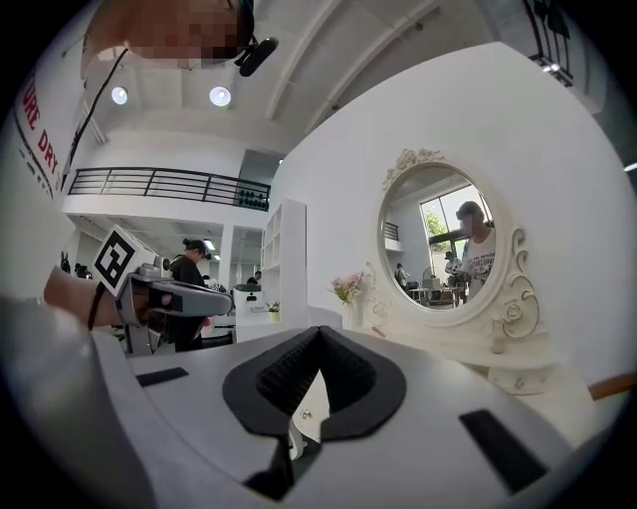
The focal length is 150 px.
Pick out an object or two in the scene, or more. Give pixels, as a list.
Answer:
- mirror (442,245)
- small bottle (496,336)

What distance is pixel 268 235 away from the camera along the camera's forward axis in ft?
6.39

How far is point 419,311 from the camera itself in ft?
1.59

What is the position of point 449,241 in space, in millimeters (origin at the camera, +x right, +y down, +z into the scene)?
(472, -42, 448)

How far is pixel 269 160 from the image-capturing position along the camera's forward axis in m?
4.45

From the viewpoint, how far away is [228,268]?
2982mm

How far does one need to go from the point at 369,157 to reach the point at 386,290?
743mm

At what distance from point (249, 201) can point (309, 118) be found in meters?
3.60

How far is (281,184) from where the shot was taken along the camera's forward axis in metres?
2.75

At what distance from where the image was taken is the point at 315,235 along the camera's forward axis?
132.4cm

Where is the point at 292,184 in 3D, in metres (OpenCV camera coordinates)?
(-0.408, -1.010, 2.093)

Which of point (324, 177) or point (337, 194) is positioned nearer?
point (337, 194)

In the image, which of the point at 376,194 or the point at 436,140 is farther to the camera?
the point at 376,194

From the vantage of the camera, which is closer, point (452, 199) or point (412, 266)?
point (452, 199)

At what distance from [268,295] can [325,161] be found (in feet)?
5.54

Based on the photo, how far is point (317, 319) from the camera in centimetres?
118.8

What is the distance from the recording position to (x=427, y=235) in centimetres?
52.6

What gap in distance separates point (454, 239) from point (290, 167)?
2559 mm
